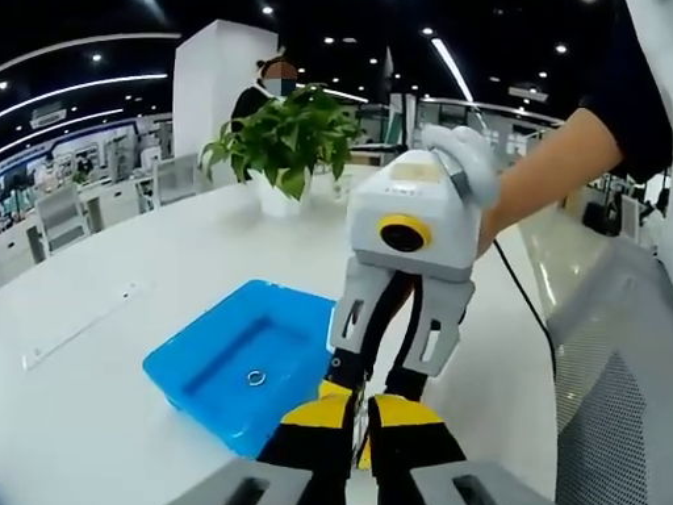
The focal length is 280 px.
**Which is closer: the surface at (x=238, y=134), the surface at (x=192, y=175)?**
The surface at (x=238, y=134)

**Does the surface at (x=371, y=491) or the surface at (x=489, y=466) sit farther from the camera?**
The surface at (x=371, y=491)

**In this photo, does the surface at (x=358, y=40) lie less than 7 feet from the point the shot was taken from? Yes or no?**
No

**What's the range from the camera to the surface at (x=245, y=72), in feet?**
Around 9 feet

**Need depth of the surface at (x=250, y=58) from the camera. Give it in feet.**
Around 9 feet

**I want to know how far the surface at (x=489, y=466) is from the surface at (x=245, y=72). Give it in feet.**
Around 12 feet

